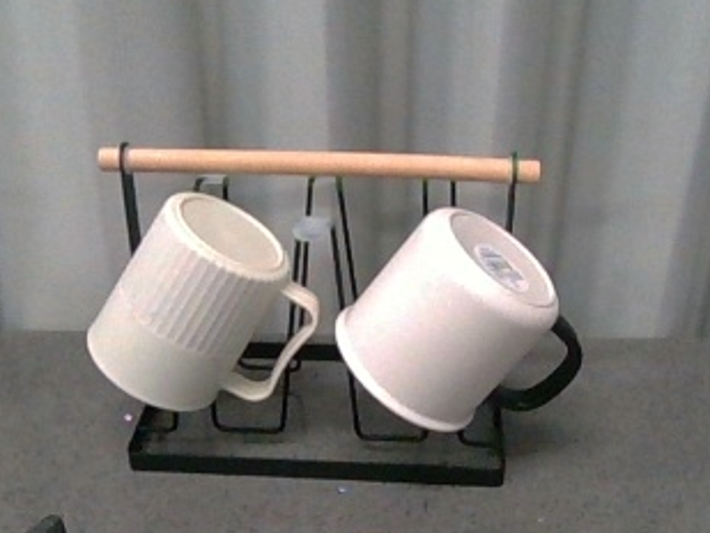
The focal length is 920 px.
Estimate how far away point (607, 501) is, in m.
0.529
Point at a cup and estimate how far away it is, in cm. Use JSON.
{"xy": [462, 299], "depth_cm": 44.9}
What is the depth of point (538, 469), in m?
0.557
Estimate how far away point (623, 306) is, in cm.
70.2
